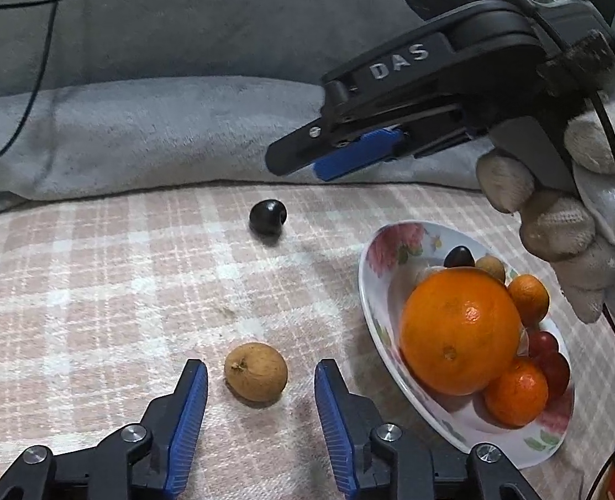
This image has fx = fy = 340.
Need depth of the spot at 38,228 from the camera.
161 mm.
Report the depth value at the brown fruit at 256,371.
129 mm.
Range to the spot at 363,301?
159 mm.
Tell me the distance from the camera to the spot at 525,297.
197 mm.
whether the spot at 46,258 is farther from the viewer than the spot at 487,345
Yes.
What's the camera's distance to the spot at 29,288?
133 mm.
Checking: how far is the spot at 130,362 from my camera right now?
131 mm.
